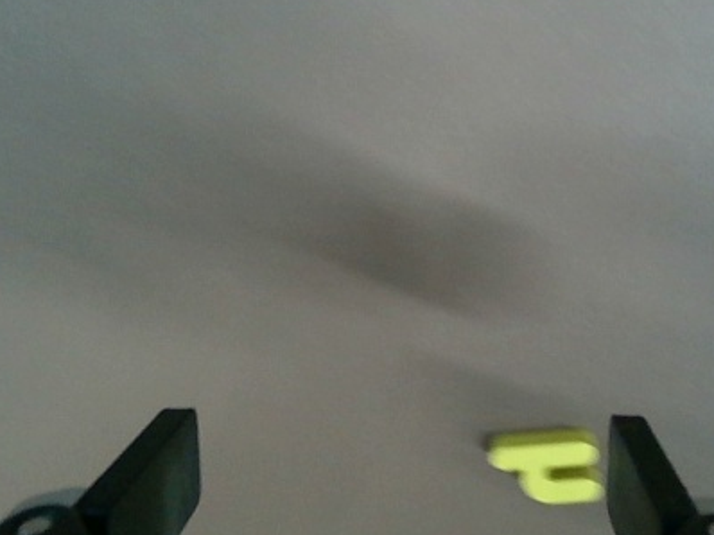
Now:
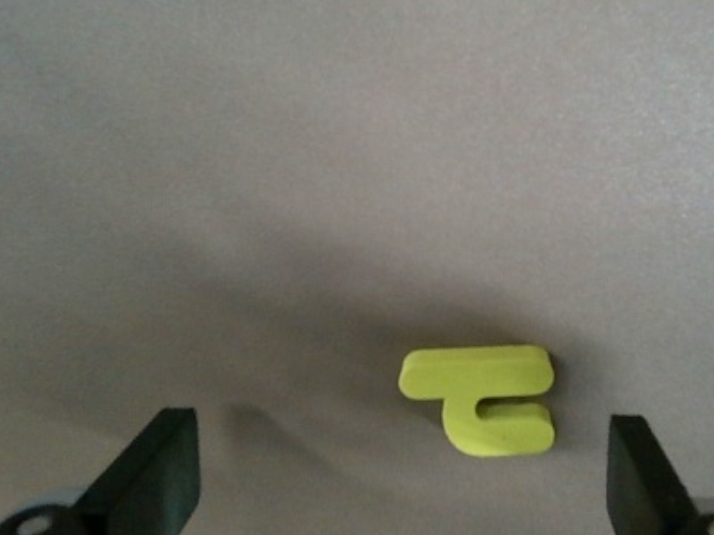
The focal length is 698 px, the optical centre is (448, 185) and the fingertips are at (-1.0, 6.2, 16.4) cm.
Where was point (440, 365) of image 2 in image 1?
[515, 445]
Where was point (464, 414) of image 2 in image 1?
[536, 476]
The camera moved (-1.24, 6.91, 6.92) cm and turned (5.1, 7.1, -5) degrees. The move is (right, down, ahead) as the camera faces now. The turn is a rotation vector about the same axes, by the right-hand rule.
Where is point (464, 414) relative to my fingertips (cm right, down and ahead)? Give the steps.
Match in image 1: (536, 476)
Lens distortion: small
Corrected for the turn = (536, 476) rotated by (-5.1, -7.1, 5) degrees = (422, 553)
Parallax in y = 553 - 414 = 139 px
Pixels from centre = 553 - 185 = 368 px
Depth = (focal length * move down - pixels from centre * move ahead) / parallax = (698 * 6.91 - 368 * 6.92) / 139 = (4823.18 - 2546.56) / 139 = 2276.62 / 139 = 16.4 cm
Right of the camera = (x - centre x) * depth / focal length = (464 - 448) * 16.4 / 698 = 0.4 cm
Down from the camera = (y - centre y) * depth / focal length = (414 - 185) * 16.4 / 698 = 5.4 cm
From the fingertips = (right, down, depth) - fingertips = (0.4, 5.4, 16.4) - (-1.0, 6.2, 16.4) = (1.4, -0.8, 0.0) cm
Would the fingertips close on that exact spot? yes
